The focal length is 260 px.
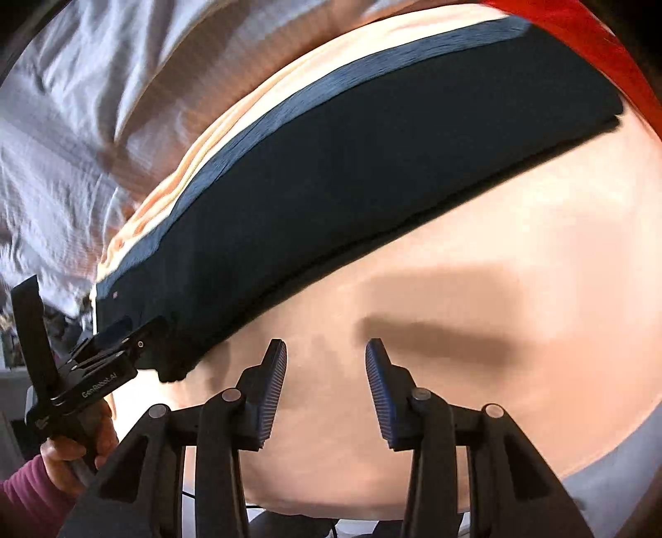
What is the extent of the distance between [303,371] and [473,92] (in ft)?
0.82

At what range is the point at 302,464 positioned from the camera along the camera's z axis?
17.2cm

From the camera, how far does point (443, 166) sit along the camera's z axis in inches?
5.70

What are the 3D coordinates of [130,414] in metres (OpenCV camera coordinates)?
(-0.395, 0.261, 0.347)

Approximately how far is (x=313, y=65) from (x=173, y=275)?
0.30 m

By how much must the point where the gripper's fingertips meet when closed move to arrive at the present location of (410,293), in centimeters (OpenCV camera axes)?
(4.8, -3.0, 1.9)

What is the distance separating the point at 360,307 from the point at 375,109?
0.518 ft

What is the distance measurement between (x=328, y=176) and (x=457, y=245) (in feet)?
0.35

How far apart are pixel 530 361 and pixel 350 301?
0.12m

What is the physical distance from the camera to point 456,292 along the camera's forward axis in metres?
0.14

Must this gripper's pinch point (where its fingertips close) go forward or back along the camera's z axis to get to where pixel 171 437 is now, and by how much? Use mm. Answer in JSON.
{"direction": "back", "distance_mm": 66}

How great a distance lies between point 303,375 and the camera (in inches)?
6.86

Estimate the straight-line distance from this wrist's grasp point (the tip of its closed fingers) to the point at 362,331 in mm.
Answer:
37

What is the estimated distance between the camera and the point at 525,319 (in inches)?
4.47

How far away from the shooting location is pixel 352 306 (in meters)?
0.17

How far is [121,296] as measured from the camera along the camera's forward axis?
340mm

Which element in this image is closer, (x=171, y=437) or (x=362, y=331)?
(x=171, y=437)

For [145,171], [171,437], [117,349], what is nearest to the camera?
[171,437]

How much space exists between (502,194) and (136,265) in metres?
0.47

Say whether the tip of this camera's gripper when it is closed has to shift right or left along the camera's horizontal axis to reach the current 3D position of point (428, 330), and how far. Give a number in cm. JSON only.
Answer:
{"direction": "right", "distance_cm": 5.7}

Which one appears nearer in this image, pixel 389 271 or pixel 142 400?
pixel 389 271

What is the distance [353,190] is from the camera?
0.17m

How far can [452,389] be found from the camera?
12.8cm

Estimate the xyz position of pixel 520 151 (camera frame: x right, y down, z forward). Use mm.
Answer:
(129, -89, 119)

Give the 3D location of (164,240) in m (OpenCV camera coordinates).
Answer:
(-0.223, -0.058, 0.297)

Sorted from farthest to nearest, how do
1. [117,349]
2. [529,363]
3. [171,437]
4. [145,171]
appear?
[145,171] > [117,349] > [529,363] > [171,437]
